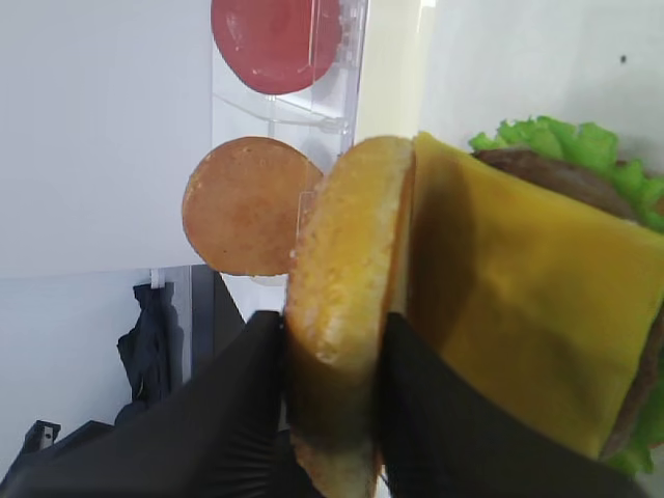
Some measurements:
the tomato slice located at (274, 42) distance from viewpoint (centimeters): 30.5
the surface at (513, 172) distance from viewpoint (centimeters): 13.4
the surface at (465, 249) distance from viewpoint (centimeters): 14.7
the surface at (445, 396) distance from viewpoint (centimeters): 8.0
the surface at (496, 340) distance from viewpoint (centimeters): 13.9
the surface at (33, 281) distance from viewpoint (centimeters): 129.7
